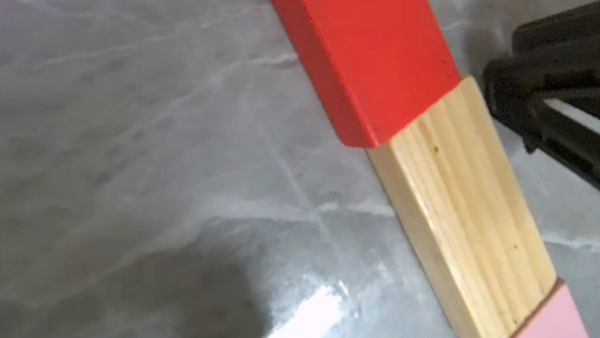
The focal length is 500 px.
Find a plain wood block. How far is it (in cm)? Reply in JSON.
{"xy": [446, 172], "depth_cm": 11.8}
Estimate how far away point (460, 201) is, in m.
0.120
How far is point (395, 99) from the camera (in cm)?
11.2
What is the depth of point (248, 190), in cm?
11.1
